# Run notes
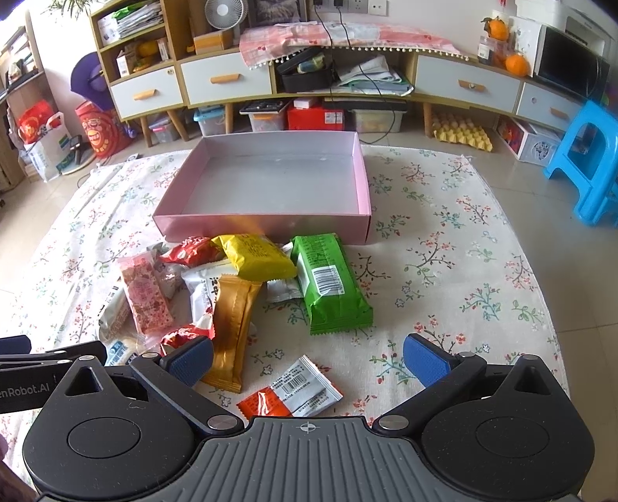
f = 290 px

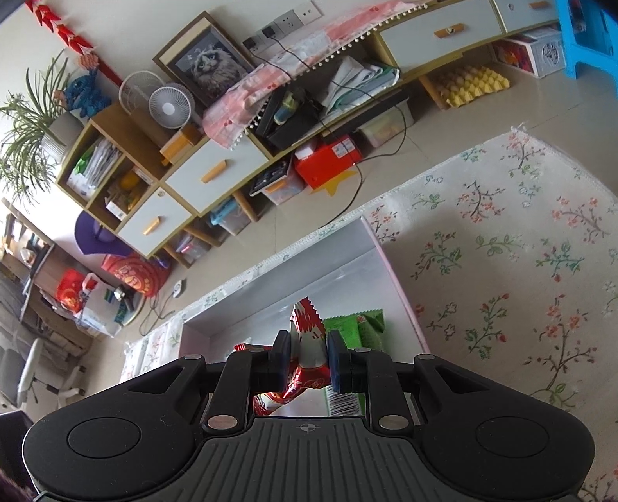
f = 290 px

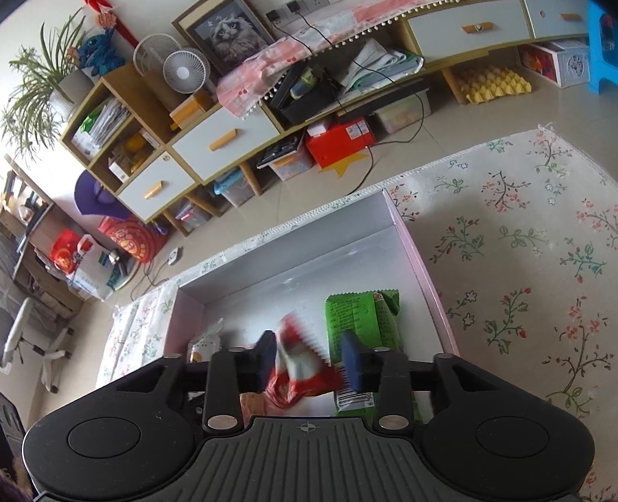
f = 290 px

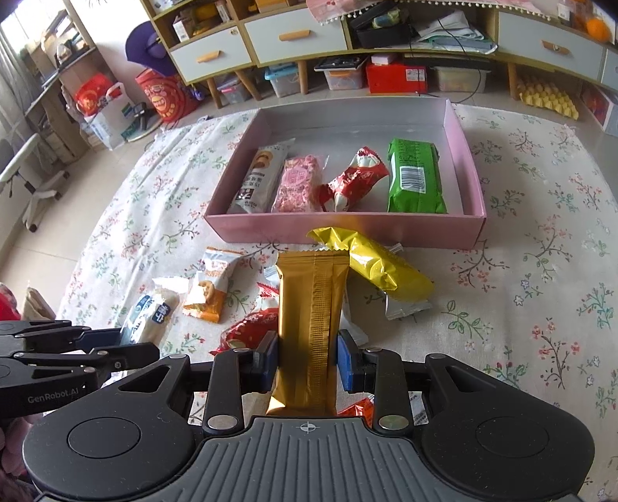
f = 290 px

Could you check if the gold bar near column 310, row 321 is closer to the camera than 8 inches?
yes

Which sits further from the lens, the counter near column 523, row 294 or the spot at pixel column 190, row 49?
the spot at pixel column 190, row 49

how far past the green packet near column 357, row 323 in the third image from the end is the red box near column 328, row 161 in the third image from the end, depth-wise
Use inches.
31.4 inches

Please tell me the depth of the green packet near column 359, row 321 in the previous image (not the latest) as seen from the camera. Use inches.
6.9 inches

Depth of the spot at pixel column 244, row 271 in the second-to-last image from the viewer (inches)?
11.8 inches

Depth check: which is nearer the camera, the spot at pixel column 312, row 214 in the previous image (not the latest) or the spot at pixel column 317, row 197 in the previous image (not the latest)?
the spot at pixel column 312, row 214 in the previous image (not the latest)

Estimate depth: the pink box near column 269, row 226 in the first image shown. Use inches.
12.2 inches

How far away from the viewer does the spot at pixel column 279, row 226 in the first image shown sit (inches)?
12.1 inches

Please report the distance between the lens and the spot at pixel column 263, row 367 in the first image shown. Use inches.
9.4 inches

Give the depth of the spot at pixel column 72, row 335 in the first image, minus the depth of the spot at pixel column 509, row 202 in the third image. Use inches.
1.5 inches

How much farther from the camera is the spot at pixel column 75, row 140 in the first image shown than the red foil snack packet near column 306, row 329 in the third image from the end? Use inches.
42.9 inches

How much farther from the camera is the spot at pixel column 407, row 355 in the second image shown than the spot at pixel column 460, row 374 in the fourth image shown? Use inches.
5.2 inches

